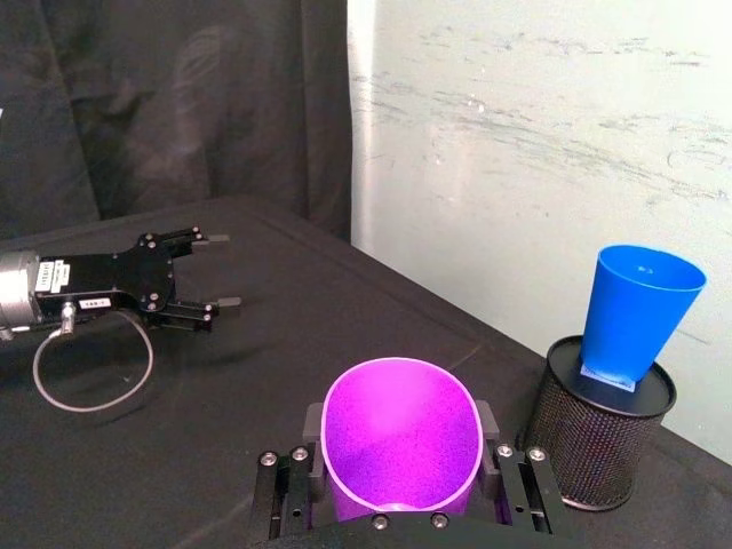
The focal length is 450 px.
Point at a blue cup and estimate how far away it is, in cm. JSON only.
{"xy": [646, 288], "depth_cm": 27.0}
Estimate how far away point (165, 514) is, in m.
0.315
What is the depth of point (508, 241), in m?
0.807
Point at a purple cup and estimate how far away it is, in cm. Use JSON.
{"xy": [400, 428], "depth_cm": 17.0}
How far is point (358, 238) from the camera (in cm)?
118.5
